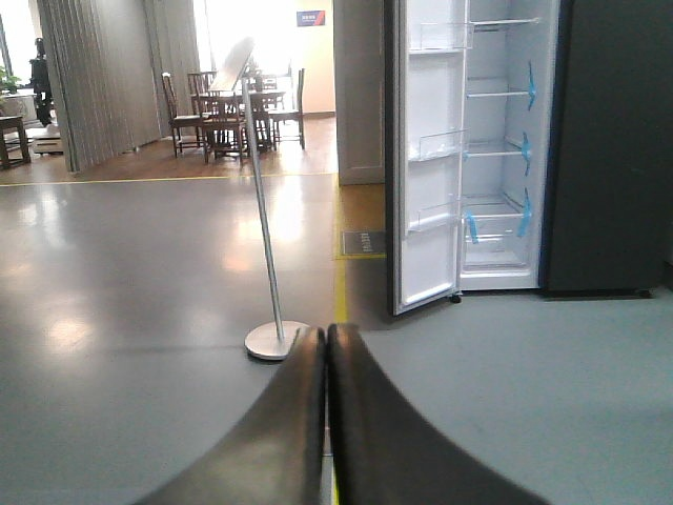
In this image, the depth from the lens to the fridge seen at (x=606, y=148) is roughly 80.8 in.
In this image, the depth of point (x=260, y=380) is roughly 69.7 in.
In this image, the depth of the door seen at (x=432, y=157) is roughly 75.8 in.
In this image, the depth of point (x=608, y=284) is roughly 87.6 in.
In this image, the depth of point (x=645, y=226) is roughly 84.4 in.
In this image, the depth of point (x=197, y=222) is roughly 147.8 in.
